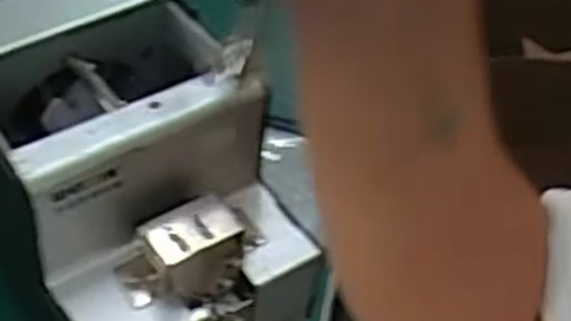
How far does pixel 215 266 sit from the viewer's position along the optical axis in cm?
42.7

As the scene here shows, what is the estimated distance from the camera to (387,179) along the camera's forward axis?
305mm

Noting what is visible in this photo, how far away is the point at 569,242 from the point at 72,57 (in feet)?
0.843

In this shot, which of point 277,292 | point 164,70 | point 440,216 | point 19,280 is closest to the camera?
point 440,216

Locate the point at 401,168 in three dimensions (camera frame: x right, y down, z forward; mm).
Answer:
(38, 3, 302)

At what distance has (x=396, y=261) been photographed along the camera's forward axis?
0.336 meters

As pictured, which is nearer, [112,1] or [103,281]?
[103,281]

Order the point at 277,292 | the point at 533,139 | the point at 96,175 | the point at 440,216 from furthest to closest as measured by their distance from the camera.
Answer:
the point at 533,139 > the point at 277,292 > the point at 96,175 > the point at 440,216

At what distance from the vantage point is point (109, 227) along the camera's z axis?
0.429 meters

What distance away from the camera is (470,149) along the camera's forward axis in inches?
12.02

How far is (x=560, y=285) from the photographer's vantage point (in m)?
0.363

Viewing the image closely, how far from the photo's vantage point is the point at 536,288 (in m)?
0.356

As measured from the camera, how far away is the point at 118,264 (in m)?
0.431

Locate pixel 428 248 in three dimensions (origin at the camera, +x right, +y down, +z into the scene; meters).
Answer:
(0.052, 0.032, 0.333)

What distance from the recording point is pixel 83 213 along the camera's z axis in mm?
408

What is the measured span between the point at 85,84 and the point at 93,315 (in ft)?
0.400

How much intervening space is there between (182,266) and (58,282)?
0.059 meters

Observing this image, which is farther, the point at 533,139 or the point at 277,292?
the point at 533,139

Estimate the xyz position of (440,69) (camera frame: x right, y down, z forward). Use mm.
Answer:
(47, -28, 277)

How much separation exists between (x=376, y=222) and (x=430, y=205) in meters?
0.019

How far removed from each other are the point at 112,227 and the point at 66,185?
4.8 centimetres

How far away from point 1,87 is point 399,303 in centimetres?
23.8
